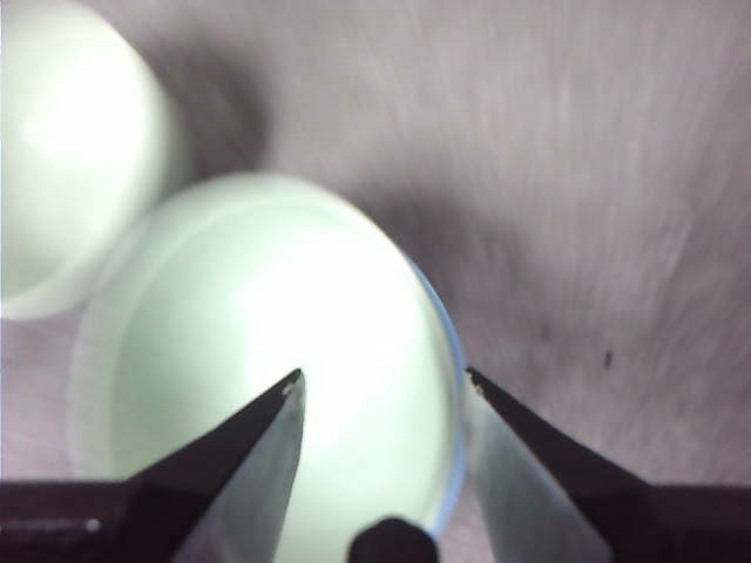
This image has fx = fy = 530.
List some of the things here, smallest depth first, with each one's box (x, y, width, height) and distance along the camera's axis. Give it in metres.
- light green cup: [70, 174, 394, 389], 0.209 m
- light green cup: [1, 0, 190, 319], 0.282 m

